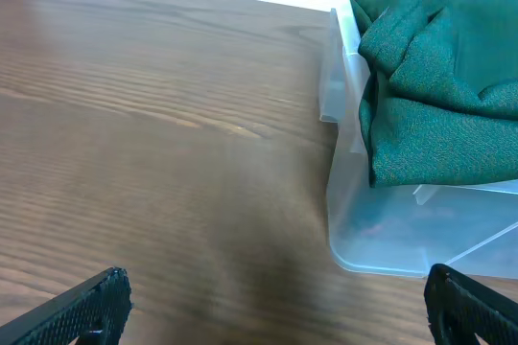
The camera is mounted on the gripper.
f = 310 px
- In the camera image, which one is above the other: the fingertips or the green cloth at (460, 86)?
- the green cloth at (460, 86)
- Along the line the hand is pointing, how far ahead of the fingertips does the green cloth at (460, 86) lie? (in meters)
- 0.036 meters
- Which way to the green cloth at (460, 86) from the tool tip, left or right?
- right
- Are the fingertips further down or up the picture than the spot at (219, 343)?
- up
